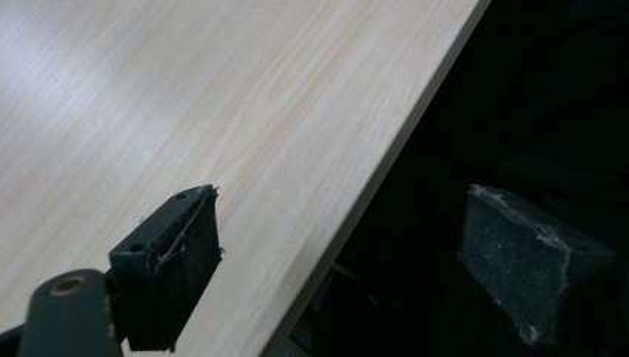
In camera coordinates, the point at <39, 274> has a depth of 0.161 m.
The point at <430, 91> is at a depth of 0.139 m.
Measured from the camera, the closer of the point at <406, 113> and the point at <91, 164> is the point at <406, 113>.
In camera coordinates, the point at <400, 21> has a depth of 0.154 m.
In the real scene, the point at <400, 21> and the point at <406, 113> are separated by 0.052 m, point to point.
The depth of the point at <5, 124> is 0.226 m.
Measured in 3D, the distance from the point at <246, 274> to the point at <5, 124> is 0.228 m.
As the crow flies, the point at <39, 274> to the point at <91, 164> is 0.061 m.
